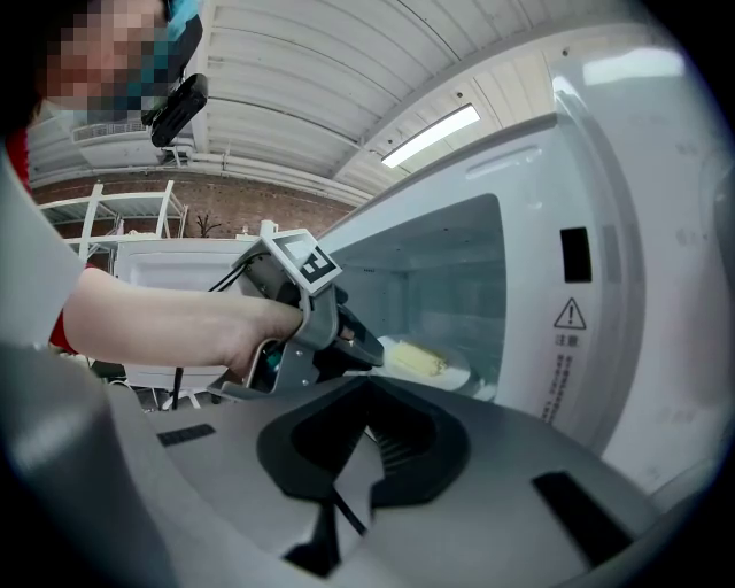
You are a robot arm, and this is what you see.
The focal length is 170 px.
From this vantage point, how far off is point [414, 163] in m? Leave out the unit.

2.07

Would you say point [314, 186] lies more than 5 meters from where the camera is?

Nope

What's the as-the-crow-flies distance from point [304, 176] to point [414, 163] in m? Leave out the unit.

1.49

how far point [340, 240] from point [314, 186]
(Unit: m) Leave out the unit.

2.51

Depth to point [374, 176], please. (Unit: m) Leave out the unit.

2.40

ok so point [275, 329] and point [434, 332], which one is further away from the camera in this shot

point [434, 332]

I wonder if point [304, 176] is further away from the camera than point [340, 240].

Yep

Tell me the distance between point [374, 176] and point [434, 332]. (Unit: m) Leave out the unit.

2.76

